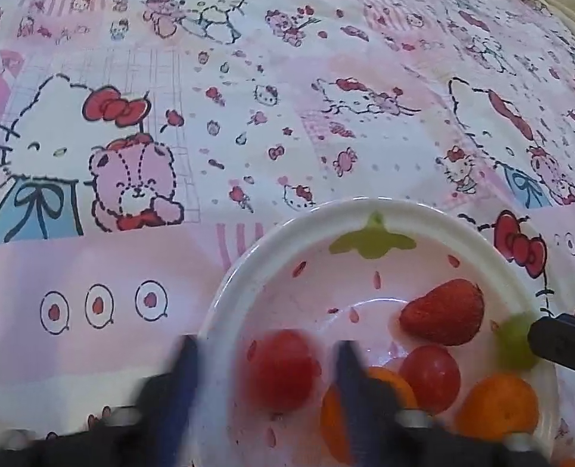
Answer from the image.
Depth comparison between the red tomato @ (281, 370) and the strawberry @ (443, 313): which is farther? The strawberry.
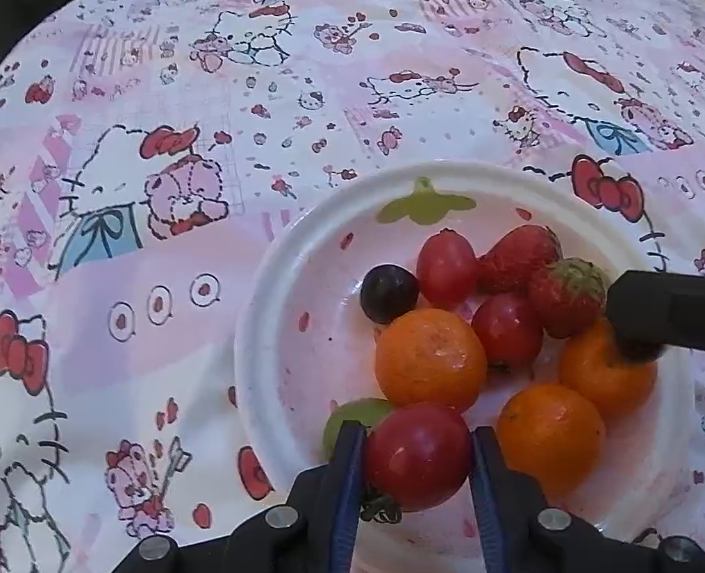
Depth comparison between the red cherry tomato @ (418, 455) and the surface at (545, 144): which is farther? The surface at (545, 144).
